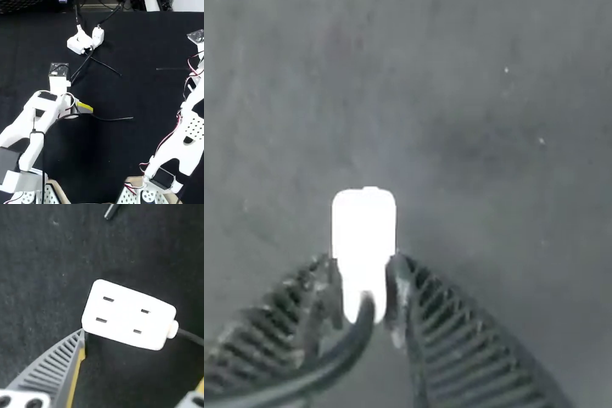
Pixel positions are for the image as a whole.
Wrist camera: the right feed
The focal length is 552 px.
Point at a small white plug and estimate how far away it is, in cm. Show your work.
Position in the image: (364, 232)
Edges: (332, 253), (393, 255)
Span in pixels = sqrt((393 - 332)**2 + (255 - 253)**2) = 61 px
Physical span ~ 1.5 cm
Depth = focal length * physical span / span in pixels = 552 * 1.5 / 61 = 13.6 cm
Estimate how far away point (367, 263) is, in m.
0.129
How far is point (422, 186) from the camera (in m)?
0.176
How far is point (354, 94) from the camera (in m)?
0.162
